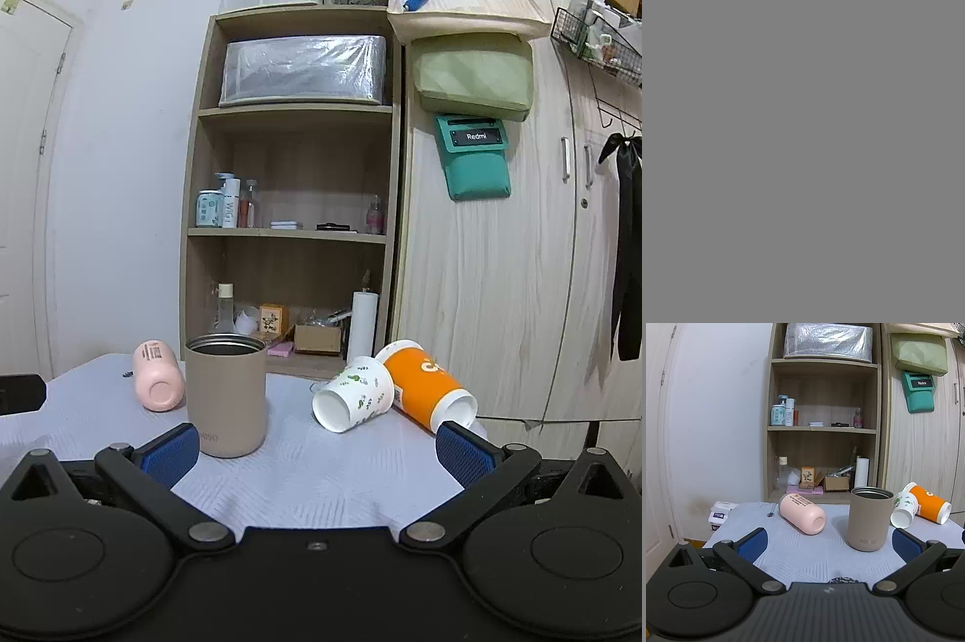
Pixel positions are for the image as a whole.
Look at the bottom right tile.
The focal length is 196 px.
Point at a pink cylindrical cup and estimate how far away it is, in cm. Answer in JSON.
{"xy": [802, 514], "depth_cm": 37.6}
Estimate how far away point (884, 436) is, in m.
0.78
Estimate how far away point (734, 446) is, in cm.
111.5
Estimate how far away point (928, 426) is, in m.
0.74
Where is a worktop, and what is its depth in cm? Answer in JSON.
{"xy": [799, 557], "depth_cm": 30.6}
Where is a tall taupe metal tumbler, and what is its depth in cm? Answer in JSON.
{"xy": [870, 519], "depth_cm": 31.3}
